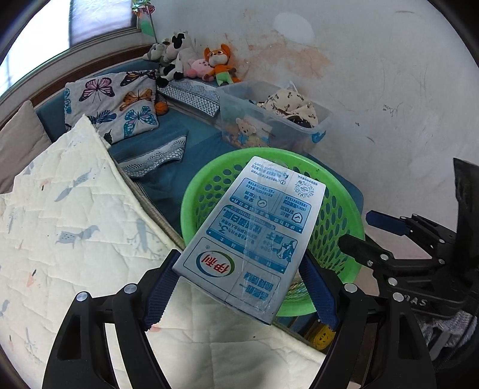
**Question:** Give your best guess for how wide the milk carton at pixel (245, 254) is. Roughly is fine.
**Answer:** 62 mm

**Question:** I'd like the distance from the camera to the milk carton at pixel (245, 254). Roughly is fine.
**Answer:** 101 mm

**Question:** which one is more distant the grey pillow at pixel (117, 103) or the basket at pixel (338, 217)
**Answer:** the grey pillow

